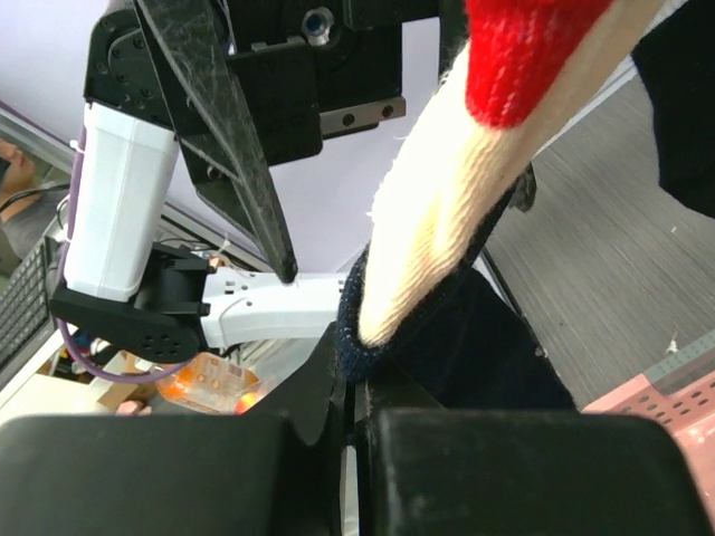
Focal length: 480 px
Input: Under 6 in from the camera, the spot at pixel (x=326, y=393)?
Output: Yes
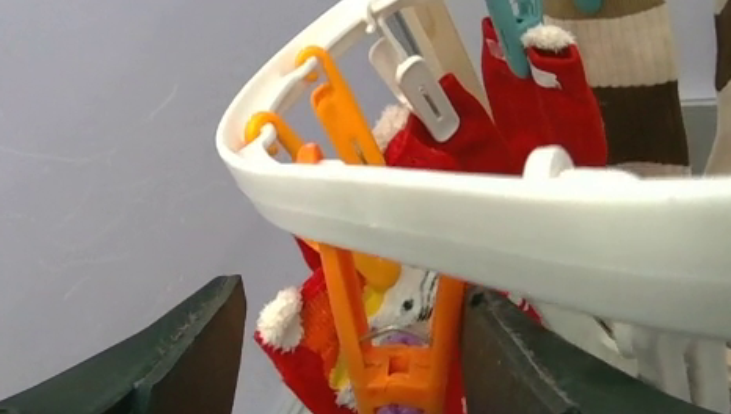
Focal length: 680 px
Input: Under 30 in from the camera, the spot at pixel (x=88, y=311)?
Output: Yes
